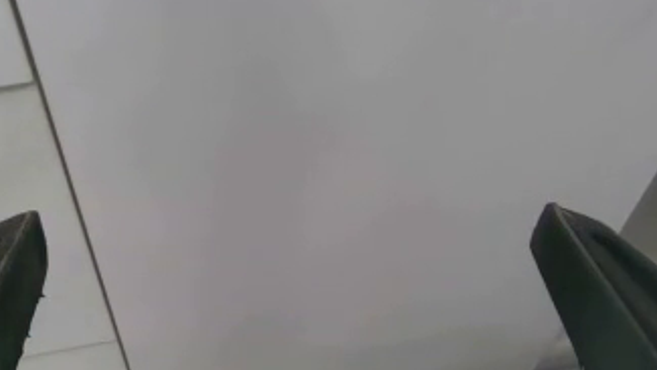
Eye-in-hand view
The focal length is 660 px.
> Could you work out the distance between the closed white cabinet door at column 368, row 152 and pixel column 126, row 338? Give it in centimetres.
21
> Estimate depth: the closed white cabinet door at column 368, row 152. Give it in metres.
0.39
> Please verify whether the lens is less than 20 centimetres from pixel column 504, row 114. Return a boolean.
False
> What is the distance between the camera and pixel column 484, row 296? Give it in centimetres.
55
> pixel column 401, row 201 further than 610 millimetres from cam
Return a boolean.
False
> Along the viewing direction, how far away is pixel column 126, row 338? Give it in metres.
0.44
